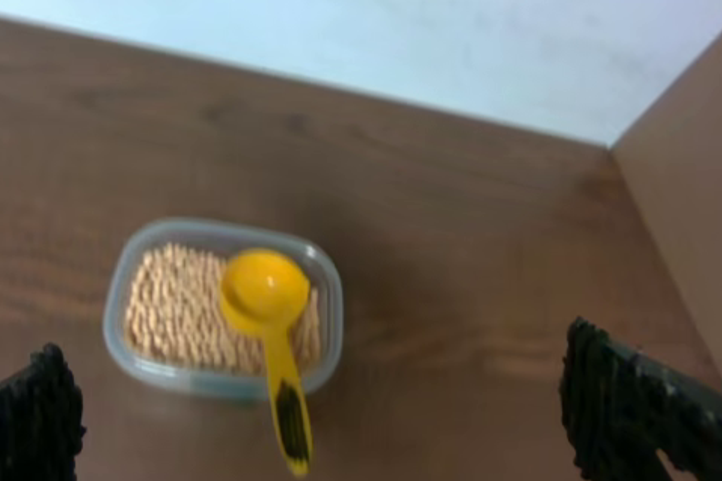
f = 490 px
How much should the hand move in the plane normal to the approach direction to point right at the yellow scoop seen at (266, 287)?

3.2 cm to the left, 13.3 cm down.

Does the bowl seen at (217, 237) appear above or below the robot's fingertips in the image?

Above.

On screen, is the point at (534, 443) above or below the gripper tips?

Below.

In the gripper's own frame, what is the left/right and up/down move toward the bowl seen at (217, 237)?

6.8 cm to the left, 10.0 cm down.

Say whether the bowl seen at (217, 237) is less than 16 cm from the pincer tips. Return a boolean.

False

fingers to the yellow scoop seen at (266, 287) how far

27.6 cm.

